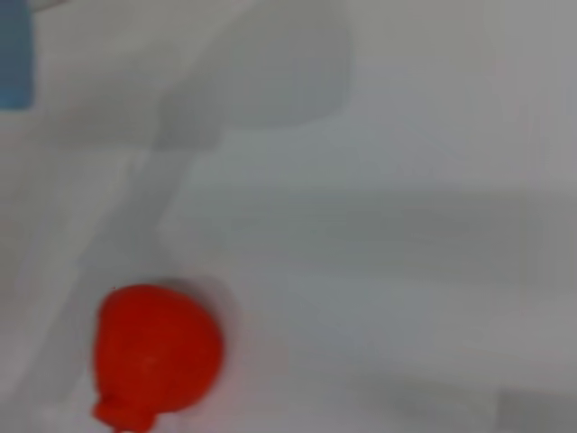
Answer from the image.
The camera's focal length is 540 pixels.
In camera coordinates, pixel (40, 398) has a depth of 421 mm.
From the lens, pixel (73, 395) is about 401 mm away.
Looking through the camera, pixel (80, 392) is about 397 mm away.
Measured from the camera, pixel (36, 417) is 416 mm away.
